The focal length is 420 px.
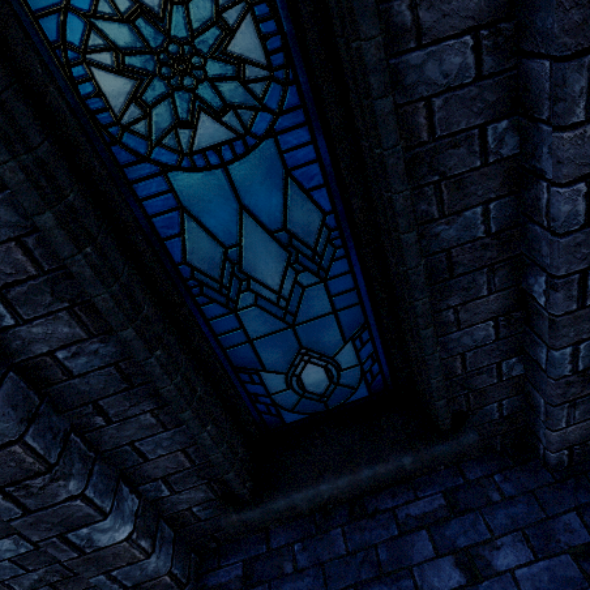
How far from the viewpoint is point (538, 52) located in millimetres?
1443

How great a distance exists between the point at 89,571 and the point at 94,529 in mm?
435

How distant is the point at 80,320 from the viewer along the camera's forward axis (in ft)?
6.67

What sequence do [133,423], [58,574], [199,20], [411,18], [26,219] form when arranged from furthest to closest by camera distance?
[58,574] → [133,423] → [26,219] → [199,20] → [411,18]

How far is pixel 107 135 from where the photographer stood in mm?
1804

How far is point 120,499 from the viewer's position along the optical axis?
2.59 meters

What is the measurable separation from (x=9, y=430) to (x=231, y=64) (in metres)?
1.88

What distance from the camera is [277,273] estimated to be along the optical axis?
229 centimetres

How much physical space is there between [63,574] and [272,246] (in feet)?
8.04

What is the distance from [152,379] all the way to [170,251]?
0.63 m

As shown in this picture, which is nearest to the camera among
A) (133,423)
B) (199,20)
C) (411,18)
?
(411,18)

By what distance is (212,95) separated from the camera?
5.77ft

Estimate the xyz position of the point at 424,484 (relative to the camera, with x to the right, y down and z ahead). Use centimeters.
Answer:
(96, 138, 311)

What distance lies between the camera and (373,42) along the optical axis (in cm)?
139

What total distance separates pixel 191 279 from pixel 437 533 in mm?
2320

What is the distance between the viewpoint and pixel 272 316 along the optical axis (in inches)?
96.5

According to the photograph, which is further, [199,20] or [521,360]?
[521,360]

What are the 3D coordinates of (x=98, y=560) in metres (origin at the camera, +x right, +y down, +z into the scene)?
(-1.14, 1.55, 2.66)

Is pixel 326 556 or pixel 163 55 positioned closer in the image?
pixel 163 55

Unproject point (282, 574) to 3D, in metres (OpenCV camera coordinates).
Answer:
(-0.07, 1.89, 2.99)

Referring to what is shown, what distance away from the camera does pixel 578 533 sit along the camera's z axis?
8.42 ft

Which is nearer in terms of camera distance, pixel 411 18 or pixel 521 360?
pixel 411 18

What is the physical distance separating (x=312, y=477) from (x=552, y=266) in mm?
1950
